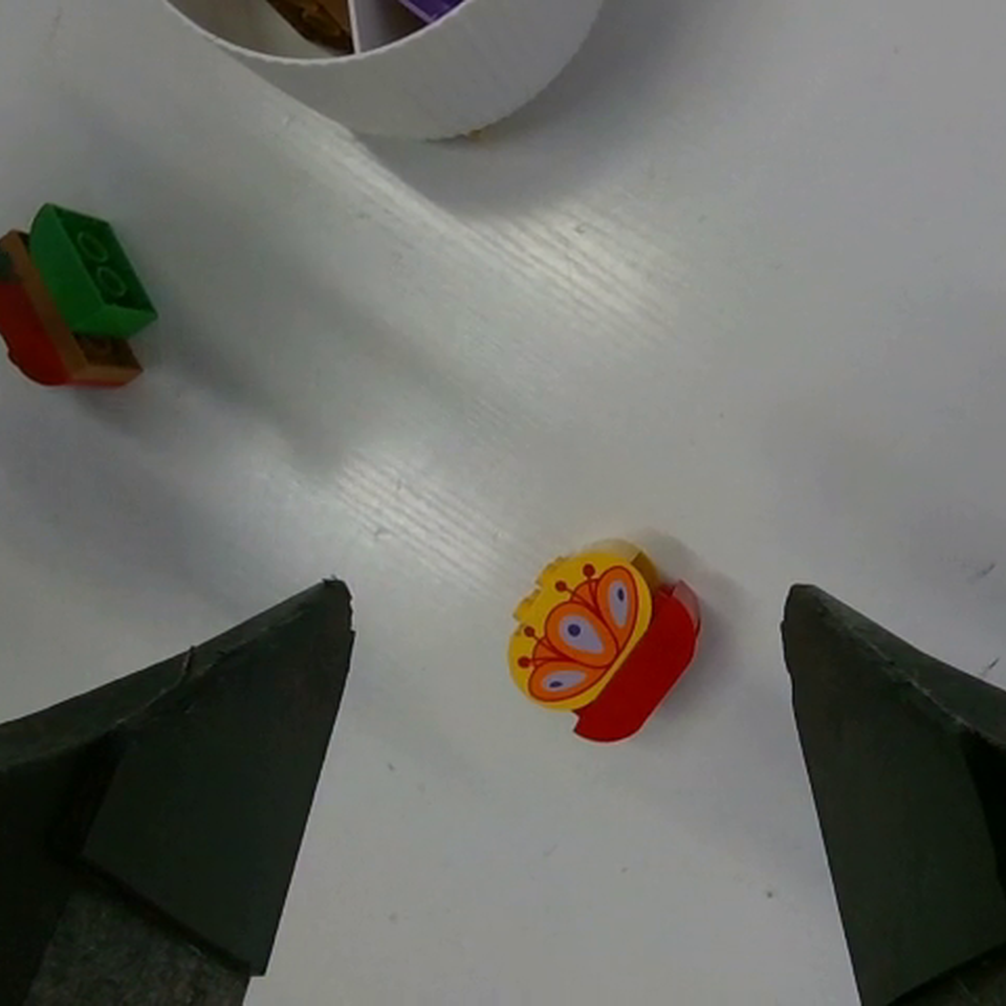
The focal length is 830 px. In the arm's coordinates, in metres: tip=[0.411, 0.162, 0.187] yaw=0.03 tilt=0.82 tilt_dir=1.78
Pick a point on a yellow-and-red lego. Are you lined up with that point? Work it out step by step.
Yellow-and-red lego: at (604, 640)
Going straight down, the gripper lands at: (667, 515)
Offset right in the image ≈ -0.019 m
Offset up in the image ≈ -0.042 m
Image right, in the arm's axes = (cos(yaw), sin(yaw)) = (cos(0.03), sin(0.03)) = (1.000, 0.030)
Image up, in the arm's axes = (-sin(yaw), cos(yaw)) = (-0.030, 1.000)
Move = offset right * image right + offset up * image up = -0.019 * (1.000, 0.030) + (-0.042) * (-0.030, 1.000) = (-0.018, -0.043) m
Target = tip + move = (0.411, 0.162) + (-0.018, -0.043) = (0.393, 0.119) m
Length of the move = sqrt((-0.018)^2 + (-0.043)^2) = 0.047 m
Lined up (within 0.02 m)? 0.047 >= 0.02, so no
